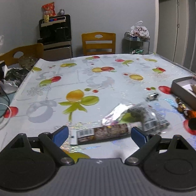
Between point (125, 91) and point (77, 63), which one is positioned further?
point (77, 63)

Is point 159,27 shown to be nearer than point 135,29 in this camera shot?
No

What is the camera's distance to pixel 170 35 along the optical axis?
6.106 ft

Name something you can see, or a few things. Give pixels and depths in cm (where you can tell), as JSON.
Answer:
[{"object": "clear snack bag", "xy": [143, 117]}, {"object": "brown snack stick", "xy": [102, 134], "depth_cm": 18.9}, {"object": "fruit-print tablecloth", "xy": [81, 78], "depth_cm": 41.3}]

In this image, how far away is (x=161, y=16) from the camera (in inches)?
72.03

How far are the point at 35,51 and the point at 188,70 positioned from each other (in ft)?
3.015

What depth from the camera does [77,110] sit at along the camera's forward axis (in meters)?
0.266

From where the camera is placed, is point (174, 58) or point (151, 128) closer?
point (151, 128)

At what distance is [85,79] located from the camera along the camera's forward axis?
40.5 cm

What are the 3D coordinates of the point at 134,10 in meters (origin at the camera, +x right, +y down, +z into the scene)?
(0.526, -1.271, 1.179)

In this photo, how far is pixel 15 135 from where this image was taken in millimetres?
193

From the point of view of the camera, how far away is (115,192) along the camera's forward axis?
0.035 metres

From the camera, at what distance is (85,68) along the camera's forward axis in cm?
50.4

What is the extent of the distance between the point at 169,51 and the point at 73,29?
213.8 centimetres

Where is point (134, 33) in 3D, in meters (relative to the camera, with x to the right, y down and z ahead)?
(0.460, -0.833, 1.219)

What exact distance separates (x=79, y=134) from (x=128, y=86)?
233 millimetres

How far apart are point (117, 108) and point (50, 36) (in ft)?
4.335

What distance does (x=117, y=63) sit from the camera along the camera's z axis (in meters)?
0.558
